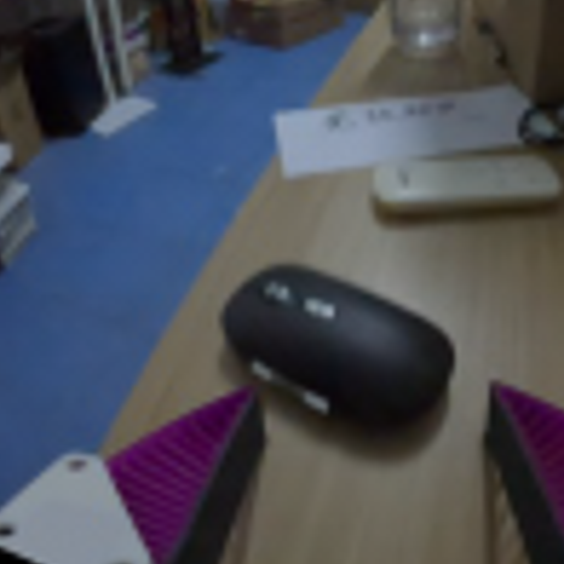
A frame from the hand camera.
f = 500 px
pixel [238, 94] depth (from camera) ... 2.02 metres.
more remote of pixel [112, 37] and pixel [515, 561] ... Pixel [112, 37].
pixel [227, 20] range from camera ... 2.52 metres.
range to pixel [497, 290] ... 0.24 metres.
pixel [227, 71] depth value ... 2.23 metres.
